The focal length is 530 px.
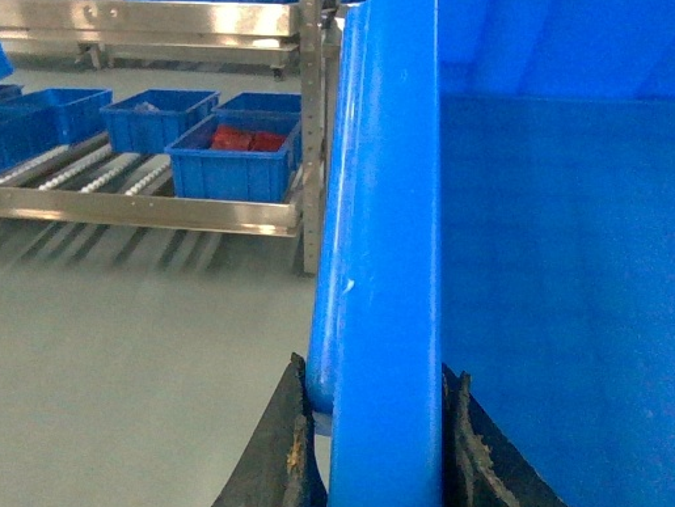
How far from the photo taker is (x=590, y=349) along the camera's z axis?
24.0 cm

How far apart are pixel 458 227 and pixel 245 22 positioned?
45.55 inches

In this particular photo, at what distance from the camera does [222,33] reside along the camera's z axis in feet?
4.158

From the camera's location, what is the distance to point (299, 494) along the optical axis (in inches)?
2.60

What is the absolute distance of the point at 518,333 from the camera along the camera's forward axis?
24.4 cm

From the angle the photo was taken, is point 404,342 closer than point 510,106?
Yes

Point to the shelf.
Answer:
[100,205]

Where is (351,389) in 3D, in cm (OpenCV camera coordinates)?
(0.2, 1.9, 7.4)

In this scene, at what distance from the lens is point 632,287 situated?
25.4 centimetres

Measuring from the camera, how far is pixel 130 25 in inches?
50.08

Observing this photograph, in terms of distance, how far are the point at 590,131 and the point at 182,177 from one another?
140.8 cm

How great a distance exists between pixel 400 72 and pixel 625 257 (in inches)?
8.20

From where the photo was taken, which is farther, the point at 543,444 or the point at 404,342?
the point at 543,444

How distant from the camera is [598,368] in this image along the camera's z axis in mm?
236

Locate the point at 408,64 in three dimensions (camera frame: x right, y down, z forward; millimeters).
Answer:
(14, -36, 103)

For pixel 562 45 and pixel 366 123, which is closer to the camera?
pixel 366 123

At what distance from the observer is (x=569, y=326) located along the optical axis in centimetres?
24.5

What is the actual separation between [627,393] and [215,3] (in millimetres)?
1262
